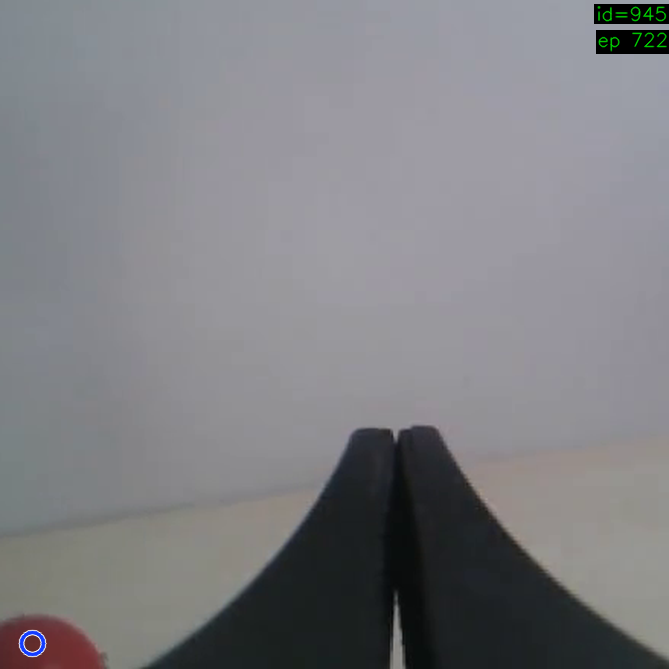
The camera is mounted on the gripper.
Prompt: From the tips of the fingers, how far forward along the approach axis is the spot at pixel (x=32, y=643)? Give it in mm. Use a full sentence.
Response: Along the gripper's pointing direction, the spot at pixel (x=32, y=643) lies ahead of the fingertips by 231mm.

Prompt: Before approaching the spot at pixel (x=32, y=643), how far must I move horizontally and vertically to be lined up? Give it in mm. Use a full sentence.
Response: The gripper is lined up with the spot at pixel (x=32, y=643) once it moves 200mm to the left and 273mm down.

